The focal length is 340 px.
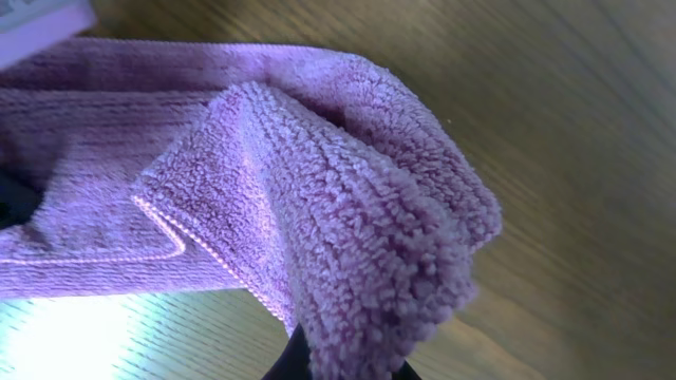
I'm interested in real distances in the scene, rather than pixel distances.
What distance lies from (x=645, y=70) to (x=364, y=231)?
10.29 inches

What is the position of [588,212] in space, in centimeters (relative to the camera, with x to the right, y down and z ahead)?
(16.8, 1.6, 22.4)

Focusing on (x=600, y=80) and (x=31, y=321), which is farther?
(x=600, y=80)

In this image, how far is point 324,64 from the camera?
0.17 metres

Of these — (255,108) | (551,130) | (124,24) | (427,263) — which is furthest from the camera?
(551,130)

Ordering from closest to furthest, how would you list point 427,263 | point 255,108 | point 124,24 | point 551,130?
point 427,263, point 255,108, point 124,24, point 551,130

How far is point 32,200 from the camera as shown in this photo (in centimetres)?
15.2

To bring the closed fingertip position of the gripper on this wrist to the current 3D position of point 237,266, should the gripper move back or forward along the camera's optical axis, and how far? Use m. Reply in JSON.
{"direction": "forward", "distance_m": 0.052}

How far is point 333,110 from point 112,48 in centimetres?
10.8

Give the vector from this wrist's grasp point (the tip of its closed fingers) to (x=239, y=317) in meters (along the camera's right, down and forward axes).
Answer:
(-0.052, 0.036, 0.092)

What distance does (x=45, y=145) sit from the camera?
15.6 cm

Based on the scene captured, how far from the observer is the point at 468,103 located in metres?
0.20

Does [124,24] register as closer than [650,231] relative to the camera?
Yes

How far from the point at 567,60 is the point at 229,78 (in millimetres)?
205

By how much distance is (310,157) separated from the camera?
0.11 metres

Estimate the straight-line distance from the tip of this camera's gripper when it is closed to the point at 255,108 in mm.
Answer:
93

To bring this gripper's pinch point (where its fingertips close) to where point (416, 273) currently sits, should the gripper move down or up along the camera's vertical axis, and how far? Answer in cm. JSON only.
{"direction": "up", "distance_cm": 1.7}

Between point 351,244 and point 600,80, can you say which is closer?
point 351,244

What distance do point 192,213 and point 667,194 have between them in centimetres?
30.3

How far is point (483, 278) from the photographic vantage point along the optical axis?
21.3 cm

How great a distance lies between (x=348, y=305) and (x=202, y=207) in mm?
96

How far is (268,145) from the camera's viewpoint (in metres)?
0.13

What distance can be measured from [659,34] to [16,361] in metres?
0.42

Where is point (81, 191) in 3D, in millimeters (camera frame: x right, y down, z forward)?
(-119, 2, 160)

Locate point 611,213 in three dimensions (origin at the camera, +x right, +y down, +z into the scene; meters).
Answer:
(0.185, 0.017, 0.227)

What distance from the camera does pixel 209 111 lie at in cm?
16.1

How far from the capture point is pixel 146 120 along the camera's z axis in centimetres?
16.3
